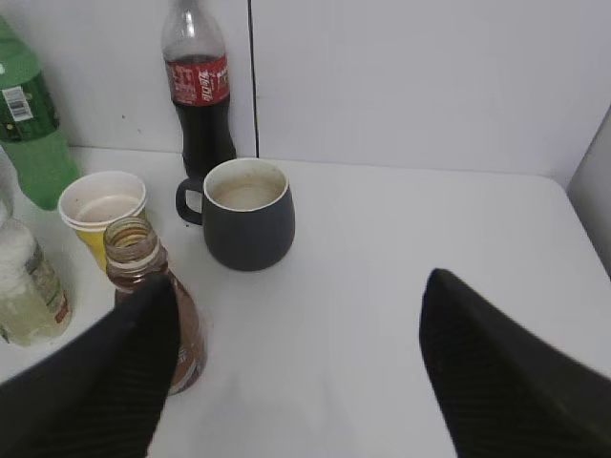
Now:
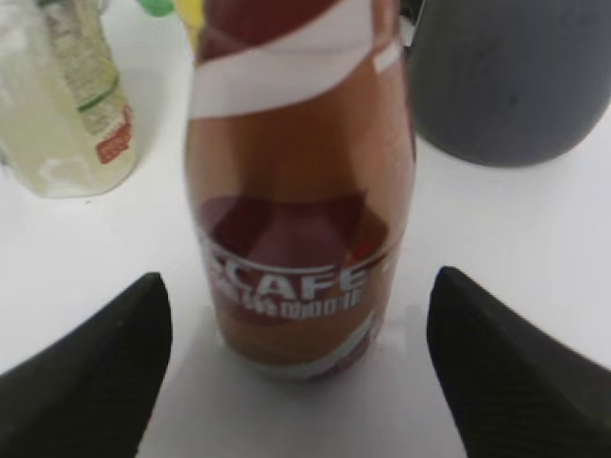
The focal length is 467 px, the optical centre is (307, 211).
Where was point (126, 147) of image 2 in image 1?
[67, 310]
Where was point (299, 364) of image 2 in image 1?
[171, 387]
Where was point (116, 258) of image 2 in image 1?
hidden
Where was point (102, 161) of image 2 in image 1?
[58, 322]
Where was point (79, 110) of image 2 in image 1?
[47, 305]
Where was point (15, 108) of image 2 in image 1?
[18, 314]
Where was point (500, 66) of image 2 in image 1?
[236, 239]
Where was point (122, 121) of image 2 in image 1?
[64, 299]
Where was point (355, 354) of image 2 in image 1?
[194, 377]
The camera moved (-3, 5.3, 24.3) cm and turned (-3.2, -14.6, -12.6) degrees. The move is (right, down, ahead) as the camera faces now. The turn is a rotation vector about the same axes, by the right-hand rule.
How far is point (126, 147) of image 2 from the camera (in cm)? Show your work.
Same point in image 1: (67, 310)
Lens distortion: small
Without the rotation = (67, 310) rotated by (3.2, 14.6, 12.6) degrees = (192, 238)
Disparity in y = 238 − 147 = 91 px
Pixels from centre = 238 − 211 = 27 px
Depth = (focal length × move down − pixels from centre × move ahead) ÷ disparity = (467 × 5.3 − 27 × 24.3) ÷ 91 = (2475.1 − 656.1) ÷ 91 = 1819 ÷ 91 = 20.0 cm
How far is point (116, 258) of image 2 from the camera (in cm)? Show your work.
Same point in image 1: hidden, so can't triangulate
Depth ≈ 17.9 cm
